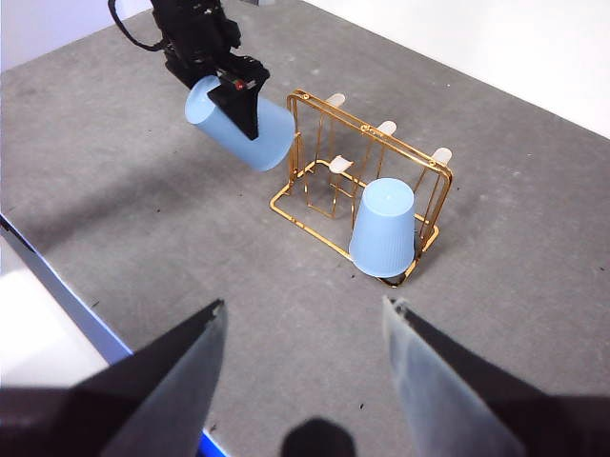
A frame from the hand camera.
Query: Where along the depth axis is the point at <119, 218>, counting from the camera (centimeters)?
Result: 61.4 centimeters
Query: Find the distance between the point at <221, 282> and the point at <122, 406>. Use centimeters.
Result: 50.0 centimeters
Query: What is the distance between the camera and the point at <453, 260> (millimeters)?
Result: 592 millimeters
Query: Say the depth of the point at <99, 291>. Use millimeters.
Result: 546 millimeters
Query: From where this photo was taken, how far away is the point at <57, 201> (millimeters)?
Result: 628 millimeters
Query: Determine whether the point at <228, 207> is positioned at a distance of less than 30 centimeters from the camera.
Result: no
